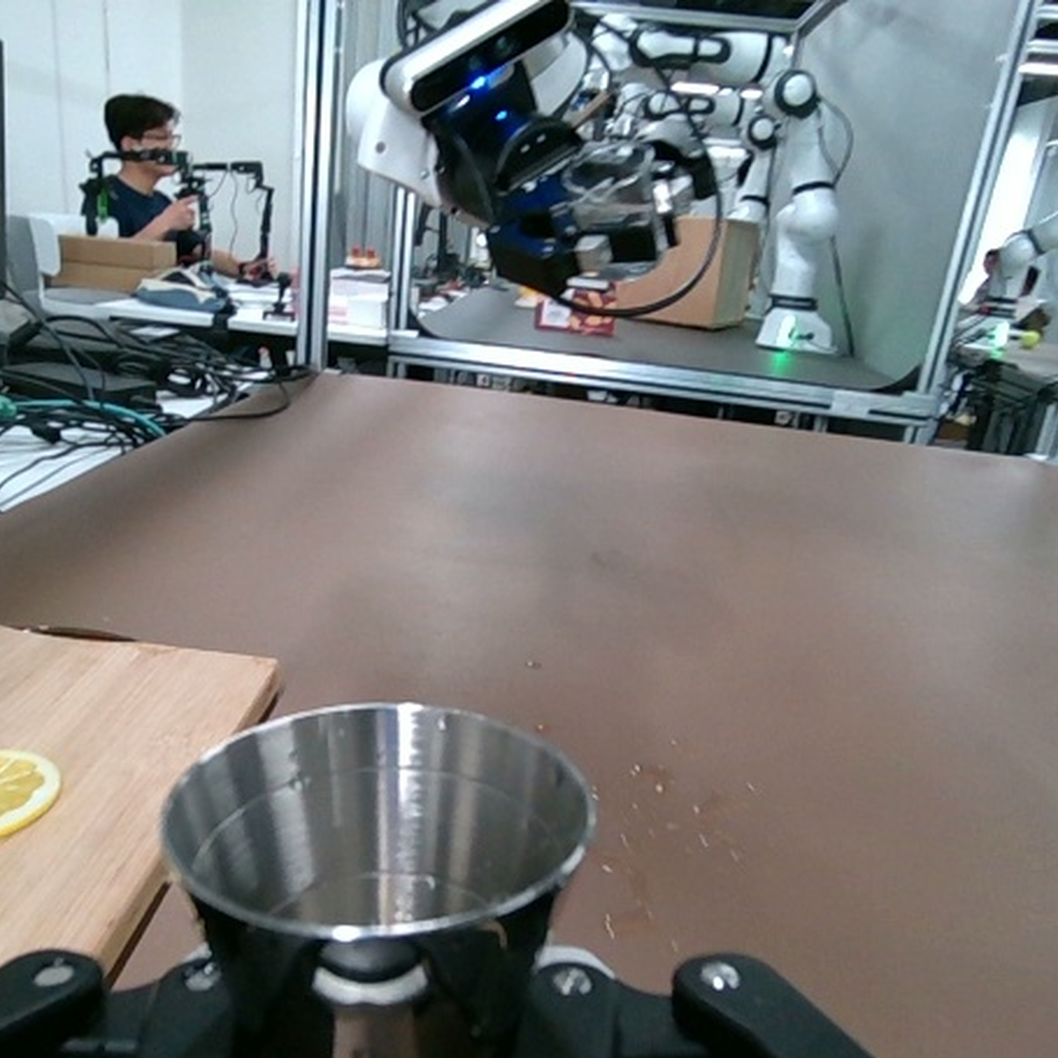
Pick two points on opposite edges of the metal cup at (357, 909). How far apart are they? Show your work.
True size ≈ 3.8 cm
Edge pixels: (196, 909), (552, 909)
Apparent size = 552 - 196 = 356 px
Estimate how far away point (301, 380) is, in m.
1.403
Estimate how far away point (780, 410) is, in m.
2.048
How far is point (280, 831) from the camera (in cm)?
13.0
